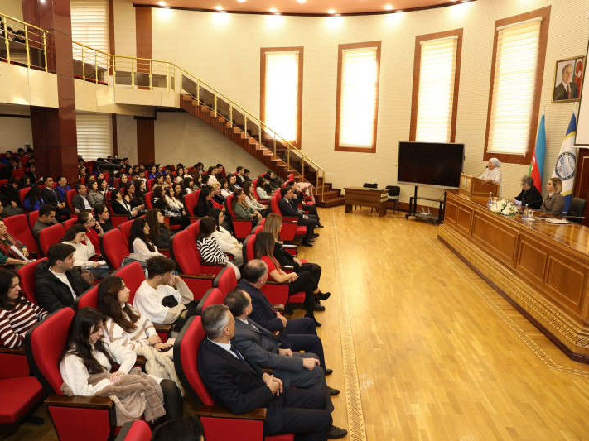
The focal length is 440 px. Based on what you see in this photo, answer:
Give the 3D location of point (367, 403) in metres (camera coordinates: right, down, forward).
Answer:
(0.53, 1.34, 3.24)

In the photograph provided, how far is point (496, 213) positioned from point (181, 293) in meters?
4.42

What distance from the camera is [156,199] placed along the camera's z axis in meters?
6.98

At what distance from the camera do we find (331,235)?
8.70 metres

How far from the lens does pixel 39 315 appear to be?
121 inches

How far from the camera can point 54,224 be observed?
4.65m

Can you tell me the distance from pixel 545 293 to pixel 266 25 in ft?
36.4

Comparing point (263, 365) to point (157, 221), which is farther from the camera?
point (157, 221)

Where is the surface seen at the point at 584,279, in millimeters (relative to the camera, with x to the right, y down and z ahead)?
(2543, 516, 3914)

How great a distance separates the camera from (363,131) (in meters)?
12.4

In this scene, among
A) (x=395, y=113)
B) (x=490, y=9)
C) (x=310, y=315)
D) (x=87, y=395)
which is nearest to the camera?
(x=87, y=395)

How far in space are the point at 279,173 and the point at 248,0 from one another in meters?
4.66

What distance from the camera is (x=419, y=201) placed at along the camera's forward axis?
11567 millimetres

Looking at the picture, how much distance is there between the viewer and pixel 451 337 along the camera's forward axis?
4.34 m

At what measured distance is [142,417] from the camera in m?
2.39

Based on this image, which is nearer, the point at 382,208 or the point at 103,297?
the point at 103,297

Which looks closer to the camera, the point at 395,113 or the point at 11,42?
the point at 11,42

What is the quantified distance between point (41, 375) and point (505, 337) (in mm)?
4017

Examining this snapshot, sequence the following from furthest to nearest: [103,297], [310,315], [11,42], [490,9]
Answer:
[490,9] → [11,42] → [310,315] → [103,297]

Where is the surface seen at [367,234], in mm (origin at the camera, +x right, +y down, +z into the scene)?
(1465, 284, 8914)

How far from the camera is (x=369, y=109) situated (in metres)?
12.2

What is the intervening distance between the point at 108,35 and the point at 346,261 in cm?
1115

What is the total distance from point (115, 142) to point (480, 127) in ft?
35.8
